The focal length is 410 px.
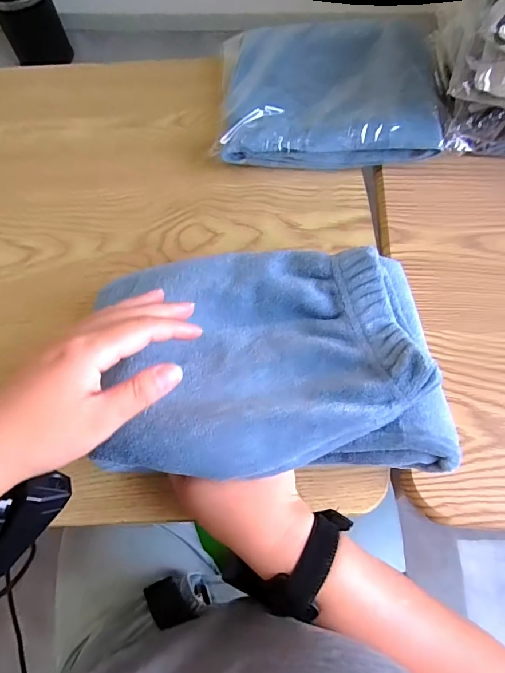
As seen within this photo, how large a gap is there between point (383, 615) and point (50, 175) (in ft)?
1.831

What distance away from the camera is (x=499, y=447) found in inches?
13.70

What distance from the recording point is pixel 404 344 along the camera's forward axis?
0.298 meters

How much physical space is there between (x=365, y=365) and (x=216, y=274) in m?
0.141

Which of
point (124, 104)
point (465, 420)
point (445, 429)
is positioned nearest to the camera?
point (445, 429)

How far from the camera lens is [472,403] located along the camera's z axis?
0.362 m

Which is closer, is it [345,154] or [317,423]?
[317,423]

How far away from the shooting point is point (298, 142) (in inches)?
17.96

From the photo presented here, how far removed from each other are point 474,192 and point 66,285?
0.445m

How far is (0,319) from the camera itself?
408mm

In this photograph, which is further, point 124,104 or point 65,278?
point 124,104

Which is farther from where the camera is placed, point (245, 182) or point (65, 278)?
point (245, 182)

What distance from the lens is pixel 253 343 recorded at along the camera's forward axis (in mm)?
327

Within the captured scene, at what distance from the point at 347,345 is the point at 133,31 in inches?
92.56

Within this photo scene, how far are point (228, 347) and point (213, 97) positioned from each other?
39.4 centimetres

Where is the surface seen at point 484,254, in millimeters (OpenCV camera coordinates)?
(238, -84, 427)

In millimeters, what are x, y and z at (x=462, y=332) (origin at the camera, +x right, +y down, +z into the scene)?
(199, -4, 394)

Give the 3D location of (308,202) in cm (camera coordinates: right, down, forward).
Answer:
(6.4, -15.2, 47.3)

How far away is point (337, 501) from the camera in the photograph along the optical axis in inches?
13.60

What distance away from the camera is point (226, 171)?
49.5cm

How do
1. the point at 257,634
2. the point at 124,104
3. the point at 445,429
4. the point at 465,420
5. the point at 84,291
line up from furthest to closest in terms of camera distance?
the point at 124,104
the point at 84,291
the point at 465,420
the point at 445,429
the point at 257,634

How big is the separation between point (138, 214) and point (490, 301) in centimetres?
38.4

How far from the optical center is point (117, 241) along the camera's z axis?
46.0 cm
